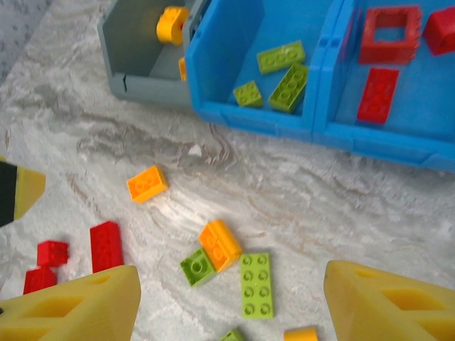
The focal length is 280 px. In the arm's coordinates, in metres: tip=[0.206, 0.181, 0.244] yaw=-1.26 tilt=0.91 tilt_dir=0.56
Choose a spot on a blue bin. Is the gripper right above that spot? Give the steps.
Blue bin: pixel (270, 124)
Going straight down, the gripper lands at: (298, 289)
Offset right in the picture ≈ -0.005 m
Offset up in the picture ≈ 0.173 m
Picture right, in the arm's axes = (cos(yaw), sin(yaw)) = (cos(-1.26), sin(-1.26)) = (0.306, -0.952)
Picture up, in the arm's axes = (-sin(yaw), cos(yaw)) = (0.952, 0.306)
Move = offset right × picture right + offset up × picture up = -0.005 × (0.306, -0.952) + 0.173 × (0.952, 0.306) = (0.163, 0.058) m
Goal = tip + move = (0.206, 0.181) + (0.163, 0.058) = (0.369, 0.239) m
Distance to move = √(0.163² + 0.058²) = 0.173 m
Lined up (within 0.02 m)? 0.173 ≥ 0.02, so no
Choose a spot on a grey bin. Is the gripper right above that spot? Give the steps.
Grey bin: pixel (131, 50)
Going straight down, the gripper lands at: (298, 289)
Offset right in the picture ≈ -0.200 m
Offset up in the picture ≈ 0.341 m
Picture right, in the arm's axes = (cos(yaw), sin(yaw)) = (cos(-1.26), sin(-1.26)) = (0.306, -0.952)
Picture up, in the arm's axes = (-sin(yaw), cos(yaw)) = (0.952, 0.306)
Move = offset right × picture right + offset up × picture up = -0.200 × (0.306, -0.952) + 0.341 × (0.952, 0.306) = (0.263, 0.295) m
Goal = tip + move = (0.206, 0.181) + (0.263, 0.295) = (0.469, 0.476) m
Distance to move = √(0.263² + 0.295²) = 0.395 m
Lined up (within 0.02 m)? 0.395 ≥ 0.02, so no
